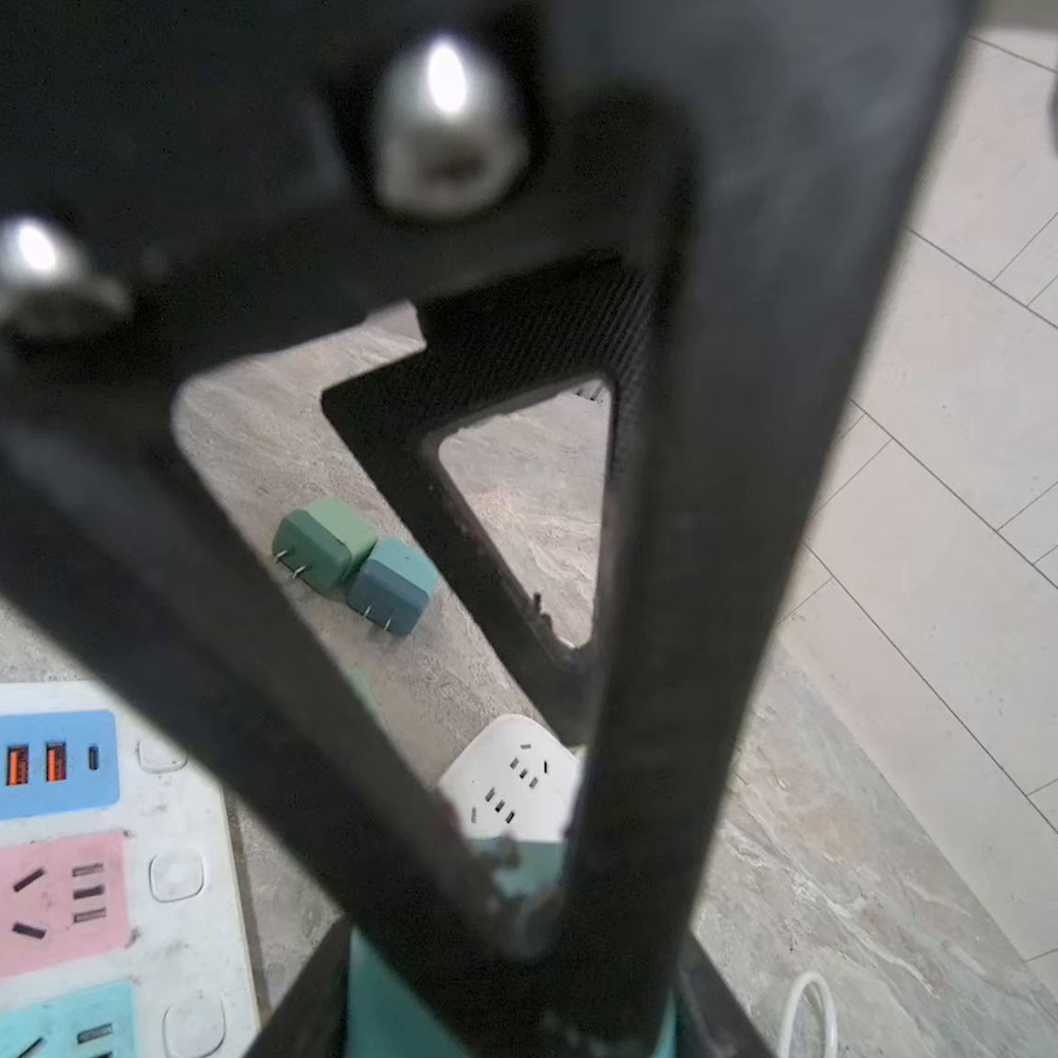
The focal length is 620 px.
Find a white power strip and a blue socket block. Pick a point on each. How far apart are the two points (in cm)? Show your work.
White power strip: pixel (86, 1006), depth: about 16.8 cm
Blue socket block: pixel (56, 771), depth: about 20.2 cm
Difference in the image plane: about 6.0 cm
Depth difference = 20.2 - 16.8 = 3.4 cm
Straight-line distance = sqrt(difference in the image plane^2 + depth difference^2) = sqrt(6.0^2 + 3.4^2) = 6.9 cm
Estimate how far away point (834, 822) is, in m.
0.478
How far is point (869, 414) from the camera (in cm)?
63.1
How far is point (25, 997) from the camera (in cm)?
16.3
